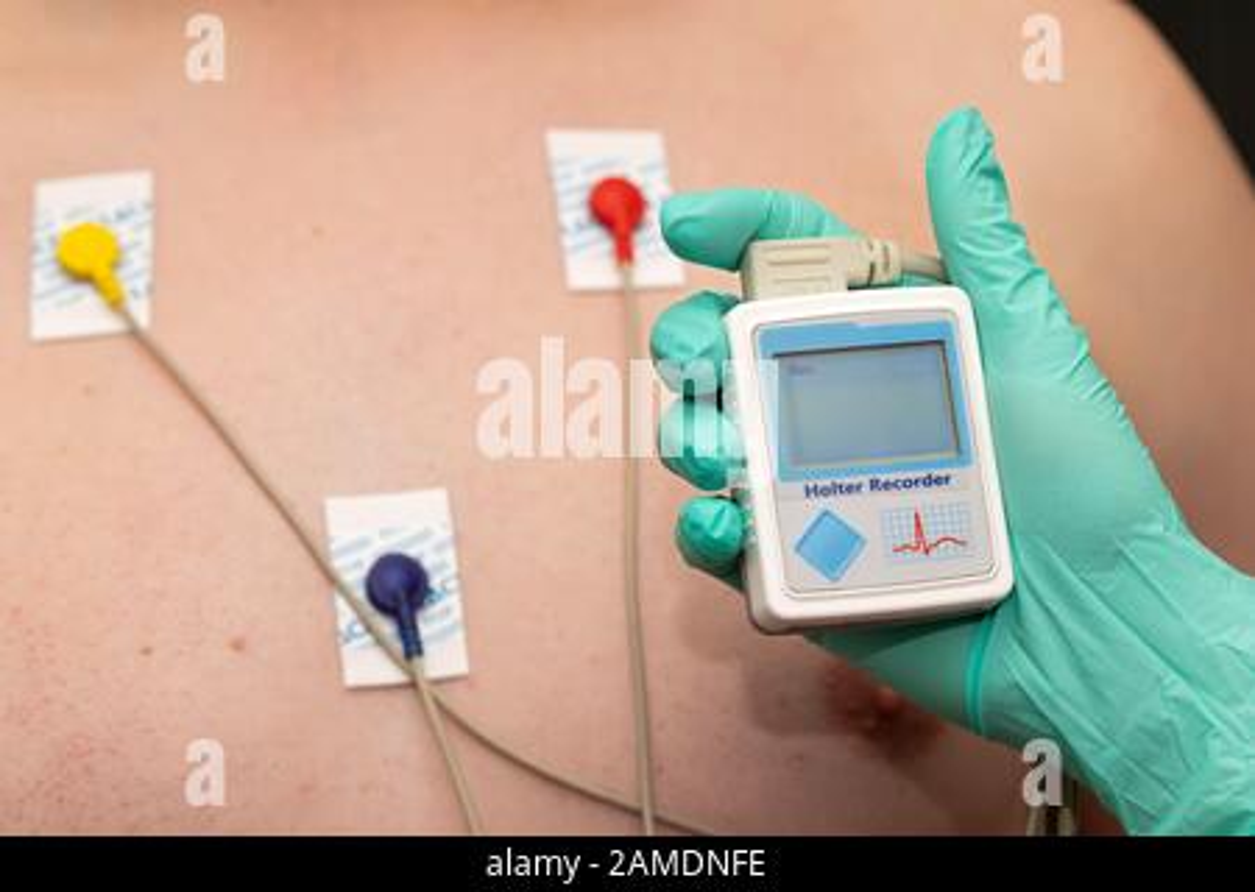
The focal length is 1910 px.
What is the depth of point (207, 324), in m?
0.579
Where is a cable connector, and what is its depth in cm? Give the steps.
Location: (829, 266)
Endpoints: (743, 271), (941, 263)
Apparent size = √((941 − 743)² + (271 − 263)²) = 198 px
Real size ≈ 5.3 cm
Distance from the camera = focal length × real size ÷ apparent size = 1910 × 5.3 ÷ 198 = 51.1 cm
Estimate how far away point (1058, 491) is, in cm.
51.6
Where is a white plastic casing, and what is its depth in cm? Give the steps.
Location: (874, 564)
Endpoints: (829, 294), (891, 620)
Apparent size = √((891 − 829)² + (620 − 294)²) = 332 px
Real size ≈ 8.7 cm
Distance from the camera = focal length × real size ÷ apparent size = 1910 × 8.7 ÷ 332 = 50.1 cm
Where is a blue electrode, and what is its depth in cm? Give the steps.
Location: (400, 597)
Endpoints: (389, 556), (416, 656)
Apparent size = √((416 − 389)² + (656 − 556)²) = 104 px
Real size ≈ 3.0 cm
Distance from the camera = focal length × real size ÷ apparent size = 1910 × 3.0 ÷ 104 = 55.1 cm
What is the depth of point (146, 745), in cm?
54.5
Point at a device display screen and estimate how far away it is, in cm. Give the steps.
Location: (865, 405)
Endpoints: (779, 411), (952, 402)
Apparent size = √((952 − 779)² + (411 − 402)²) = 173 px
Real size ≈ 4.6 cm
Distance from the camera = focal length × real size ÷ apparent size = 1910 × 4.6 ÷ 173 = 50.8 cm
